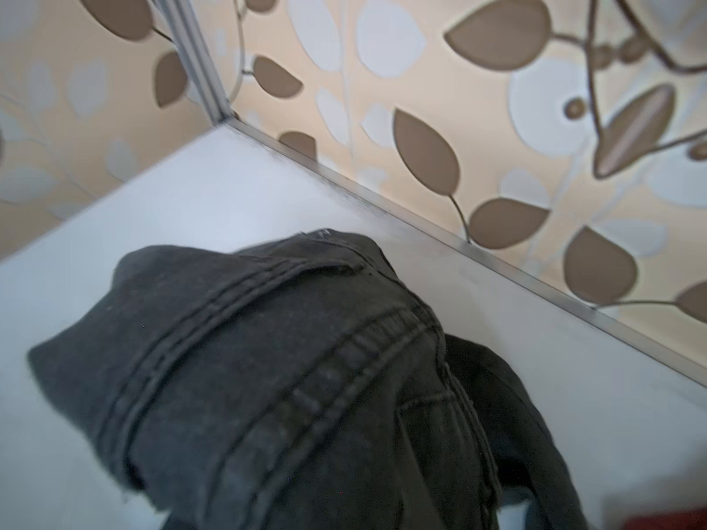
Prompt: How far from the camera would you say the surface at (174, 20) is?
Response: 19.1 inches.

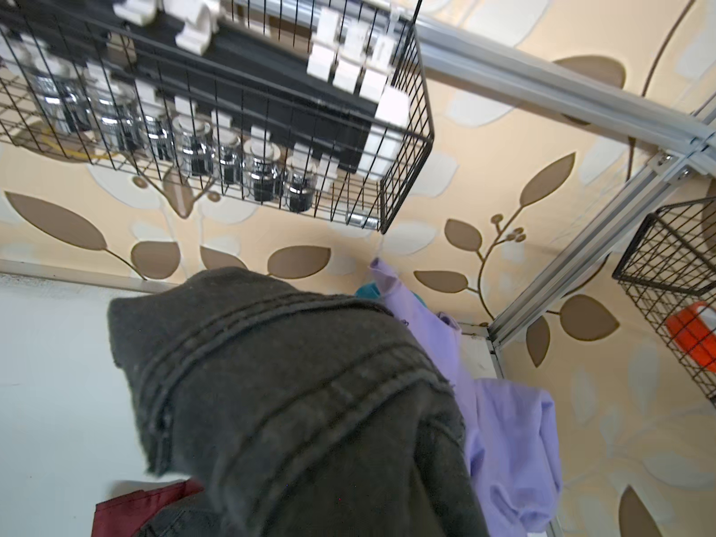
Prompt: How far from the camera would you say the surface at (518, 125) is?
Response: 13.4 inches.

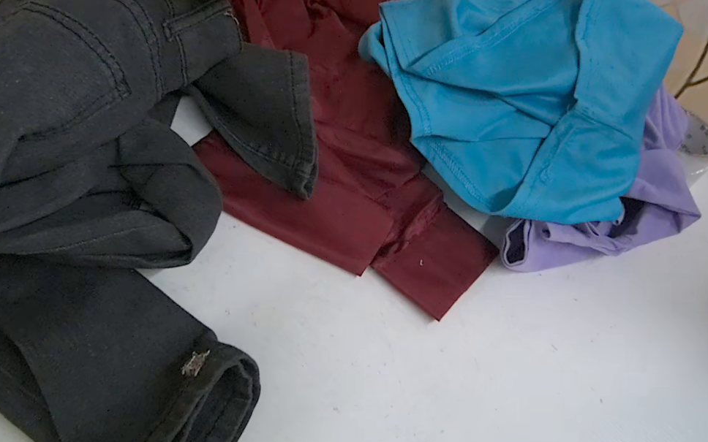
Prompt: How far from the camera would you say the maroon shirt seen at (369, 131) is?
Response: 17.9 inches.

